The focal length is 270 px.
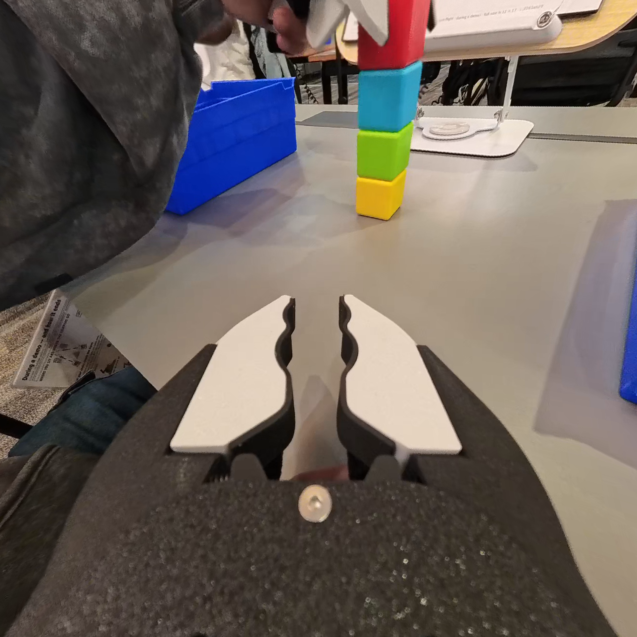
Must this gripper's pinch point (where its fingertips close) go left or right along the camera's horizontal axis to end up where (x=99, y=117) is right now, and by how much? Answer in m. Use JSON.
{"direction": "left", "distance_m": 0.171}

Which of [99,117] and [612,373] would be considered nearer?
[612,373]

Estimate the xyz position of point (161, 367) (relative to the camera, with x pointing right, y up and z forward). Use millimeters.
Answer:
(-118, -37, 202)

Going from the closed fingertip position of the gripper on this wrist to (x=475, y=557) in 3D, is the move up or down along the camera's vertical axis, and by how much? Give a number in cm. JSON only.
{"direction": "down", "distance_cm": 4.8}

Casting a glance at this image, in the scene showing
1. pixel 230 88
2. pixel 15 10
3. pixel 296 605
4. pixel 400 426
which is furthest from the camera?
pixel 230 88

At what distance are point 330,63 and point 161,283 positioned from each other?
3054 millimetres

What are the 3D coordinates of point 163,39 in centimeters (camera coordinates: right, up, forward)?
(-11.8, 21.1, 20.2)

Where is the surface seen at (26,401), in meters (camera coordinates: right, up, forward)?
(-1.147, -0.328, 1.050)

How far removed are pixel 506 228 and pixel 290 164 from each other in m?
0.354

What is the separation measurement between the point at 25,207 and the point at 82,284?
0.110 m

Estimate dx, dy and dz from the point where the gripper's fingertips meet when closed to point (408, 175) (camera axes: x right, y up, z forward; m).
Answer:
(0.127, 0.191, 0.230)

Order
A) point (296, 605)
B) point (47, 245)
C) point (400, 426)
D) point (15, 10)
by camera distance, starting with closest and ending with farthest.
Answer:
point (296, 605) → point (400, 426) → point (15, 10) → point (47, 245)

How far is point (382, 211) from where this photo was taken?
292 mm

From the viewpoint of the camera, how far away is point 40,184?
0.656 ft

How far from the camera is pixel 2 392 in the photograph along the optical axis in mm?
1123

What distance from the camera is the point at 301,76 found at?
3.670m

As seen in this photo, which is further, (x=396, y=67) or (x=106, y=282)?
(x=106, y=282)

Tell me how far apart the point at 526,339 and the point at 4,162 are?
1.224 feet

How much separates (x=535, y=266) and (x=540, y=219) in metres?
0.082

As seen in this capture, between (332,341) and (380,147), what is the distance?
0.191 m

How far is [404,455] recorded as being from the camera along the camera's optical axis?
6.2cm

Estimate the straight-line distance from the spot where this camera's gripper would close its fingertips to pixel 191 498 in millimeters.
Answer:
106

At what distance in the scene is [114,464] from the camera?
58 mm

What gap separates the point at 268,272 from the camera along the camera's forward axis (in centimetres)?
26.5

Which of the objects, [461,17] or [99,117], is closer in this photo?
[99,117]

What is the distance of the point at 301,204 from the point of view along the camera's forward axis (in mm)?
354

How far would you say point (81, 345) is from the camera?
0.603 metres
